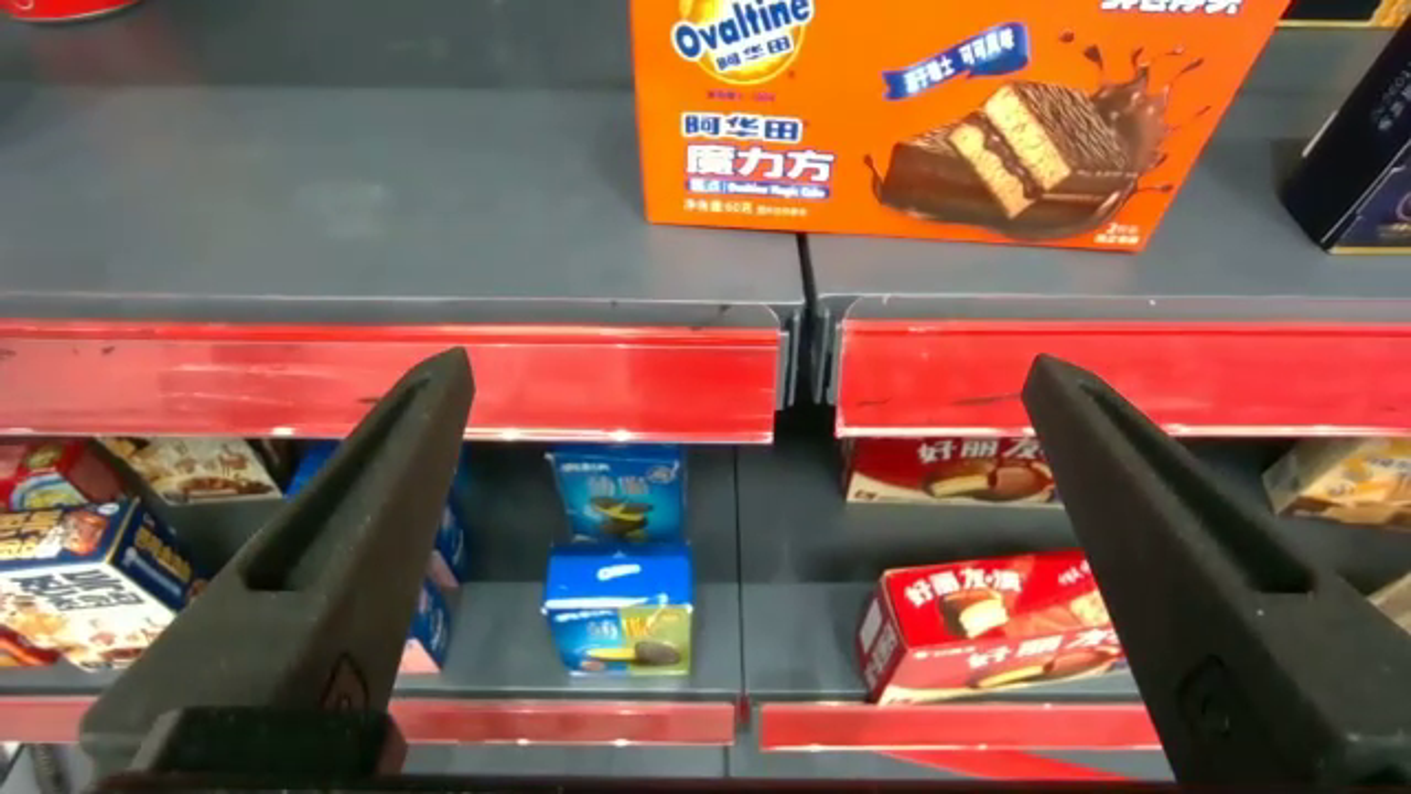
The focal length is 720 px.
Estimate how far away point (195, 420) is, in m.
0.257
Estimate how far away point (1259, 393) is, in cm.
25.3
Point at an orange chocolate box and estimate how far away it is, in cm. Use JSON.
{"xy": [949, 111], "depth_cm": 22.5}
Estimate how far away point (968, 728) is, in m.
0.560
